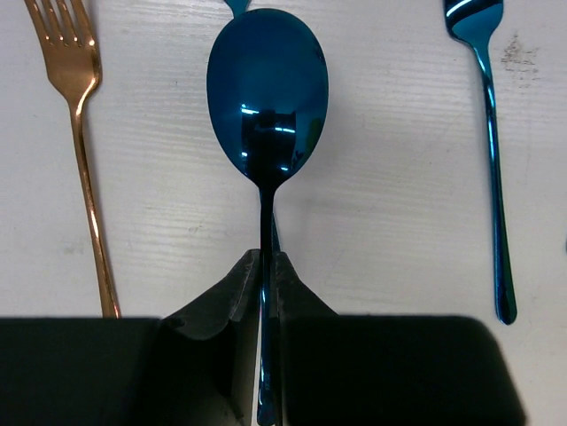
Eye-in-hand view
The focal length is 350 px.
lens-to-point at (552, 148) distance - 16.5cm
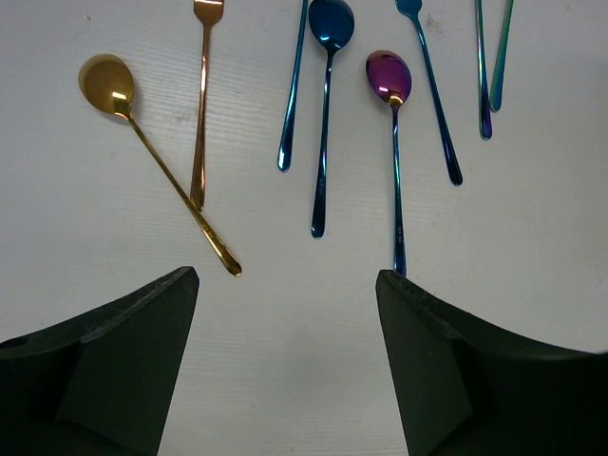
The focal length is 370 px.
lens-to-point at (329, 184) distance - 32.3cm
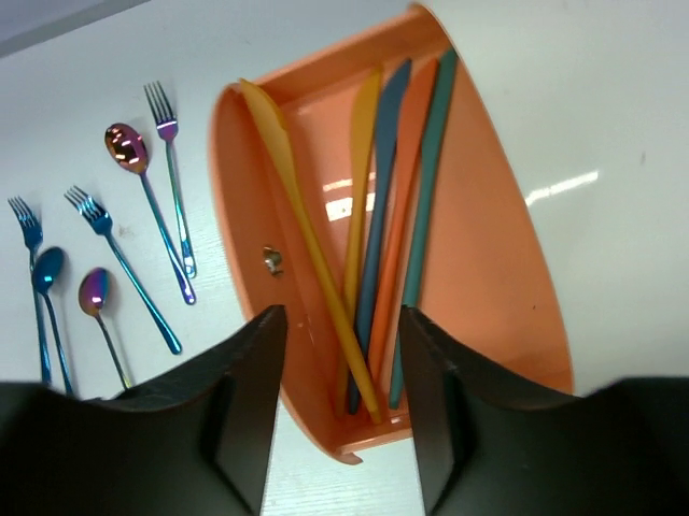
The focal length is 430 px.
lens-to-point at (327, 300) distance - 21.7cm
